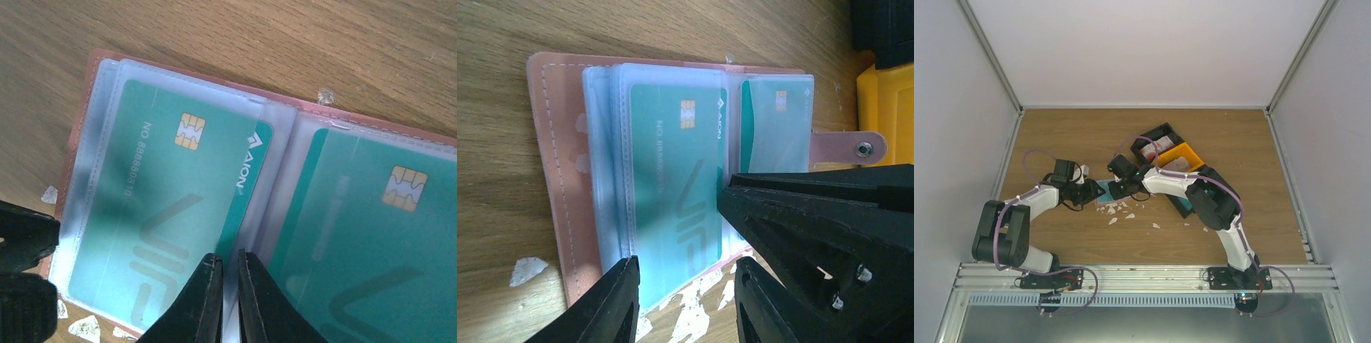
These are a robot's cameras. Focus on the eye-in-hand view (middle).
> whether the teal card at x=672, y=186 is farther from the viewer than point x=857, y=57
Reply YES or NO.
NO
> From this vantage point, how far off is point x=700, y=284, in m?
Point x=700, y=284 sits about 0.149 m away.
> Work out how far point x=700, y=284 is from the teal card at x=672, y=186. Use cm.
My estimate is 6.7 cm.
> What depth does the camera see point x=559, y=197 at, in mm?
It's 95 mm away.
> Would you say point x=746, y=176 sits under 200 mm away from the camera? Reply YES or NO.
YES
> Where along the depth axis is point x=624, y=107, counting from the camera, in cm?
9.1 cm from the camera.
